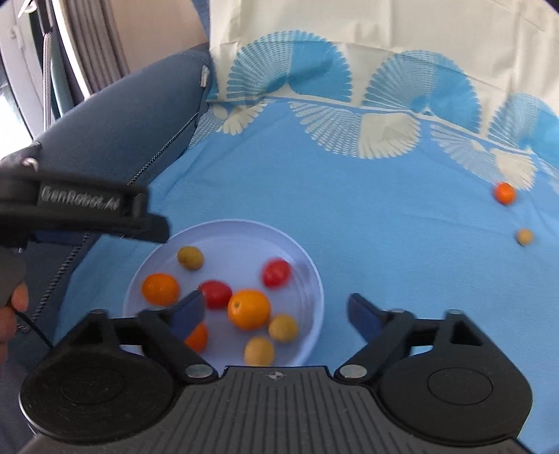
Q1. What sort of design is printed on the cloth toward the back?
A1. It has fan-like or shell-like shapes in blue and cream.

Q2. How far back from the lens is the red tomato seen at x=275, y=272? Tell me briefly.
A2. 24.8 centimetres, roughly.

Q3. From this vantage point, how far off is the blue cloth seen at x=349, y=217? Tell me briefly.
A3. Somewhere near 31.6 centimetres.

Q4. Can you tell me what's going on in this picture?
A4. A pale purple plate holding small red, orange and yellowish tomatoes sits on a blue cloth, with a couple more tomatoes lying off to the right. Black gripper fingers reach in from the bottom, and another dark device sticks in from the left. A grey-blue padded piece with a zip is behind the plate on the left.

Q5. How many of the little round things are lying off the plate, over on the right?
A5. Two of them are lying off the plate on the right.

Q6. For a 8 centimetres opening, is the red tomato seen at x=275, y=272 narrow enough? Answer yes or no.
A6. Yes.

